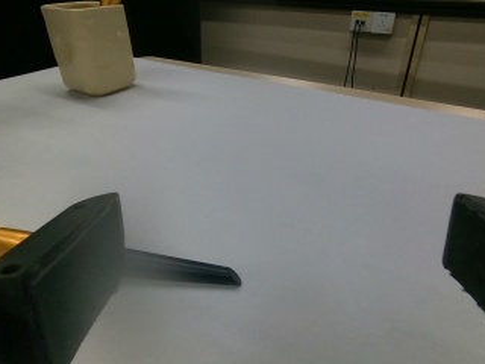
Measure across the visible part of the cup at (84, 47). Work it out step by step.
Actual size ≈ 9.7 cm
Endpoints: (55, 53), (129, 39)
Size in pixels = √((129 - 55)² + (53 - 39)²) = 75 px
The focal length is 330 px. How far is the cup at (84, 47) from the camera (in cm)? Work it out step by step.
Distance = focal length · actual size / size in pixels = 330 · 9.7 / 75 = 42.7 cm
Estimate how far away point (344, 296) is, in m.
0.18
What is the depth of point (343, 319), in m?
0.17
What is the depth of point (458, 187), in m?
0.26
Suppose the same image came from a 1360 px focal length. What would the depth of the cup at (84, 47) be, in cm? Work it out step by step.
Distance = focal length · actual size / size in pixels = 1360 · 9.7 / 75 = 175.9 cm
